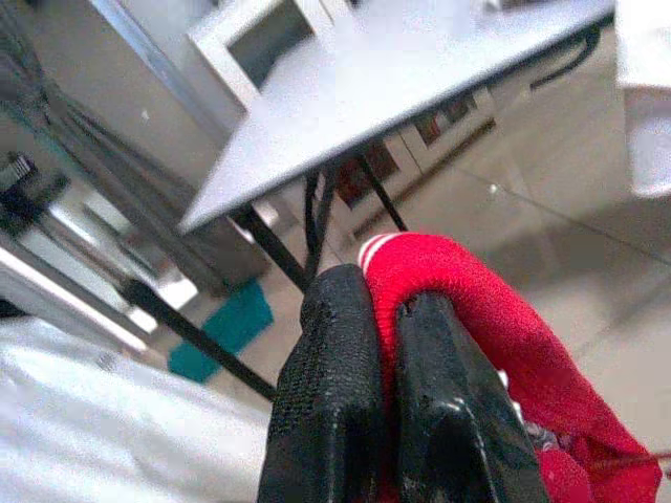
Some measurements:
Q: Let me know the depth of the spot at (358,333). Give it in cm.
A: About 6.7 cm
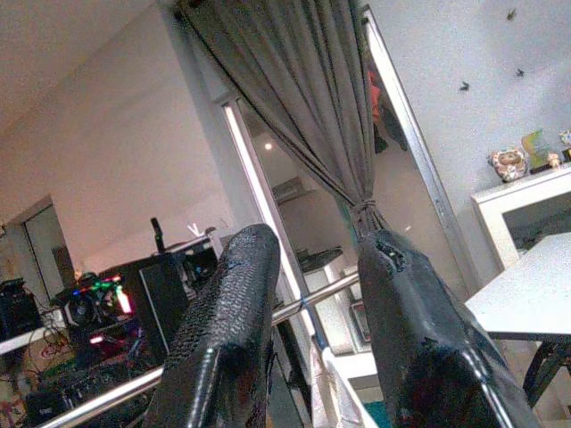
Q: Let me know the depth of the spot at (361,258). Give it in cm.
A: About 9.3 cm
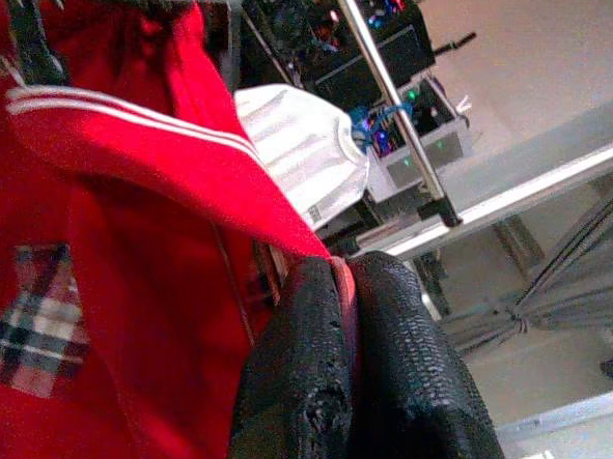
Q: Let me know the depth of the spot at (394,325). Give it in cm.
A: About 6.7 cm
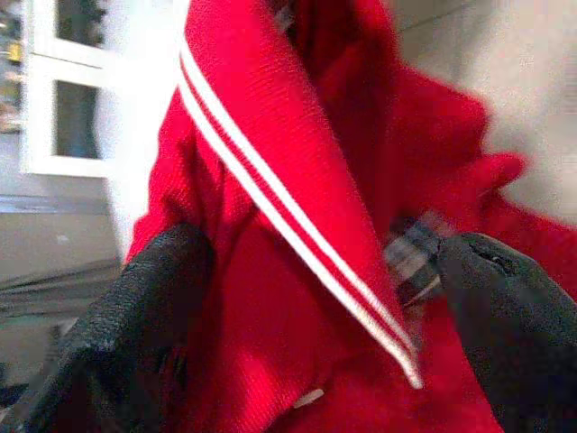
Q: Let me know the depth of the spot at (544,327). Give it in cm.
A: About 6.3 cm
